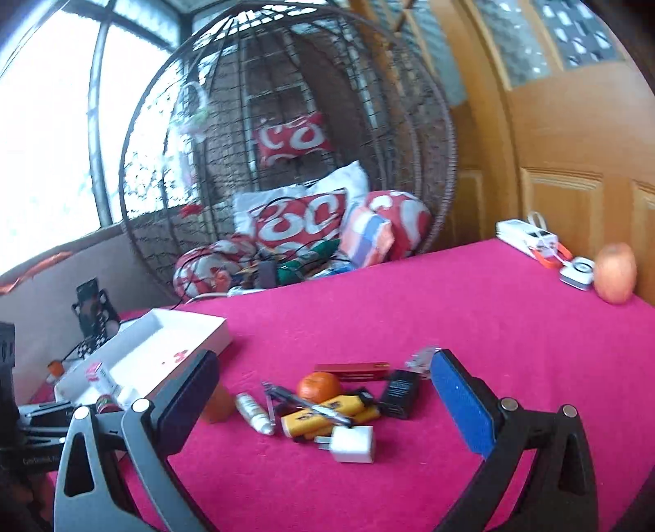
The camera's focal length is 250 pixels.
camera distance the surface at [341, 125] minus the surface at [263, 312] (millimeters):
482
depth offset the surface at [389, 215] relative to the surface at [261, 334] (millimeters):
129
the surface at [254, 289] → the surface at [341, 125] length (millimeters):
789
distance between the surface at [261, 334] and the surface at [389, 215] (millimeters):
345
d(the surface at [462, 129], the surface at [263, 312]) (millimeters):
704
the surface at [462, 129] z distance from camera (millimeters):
551
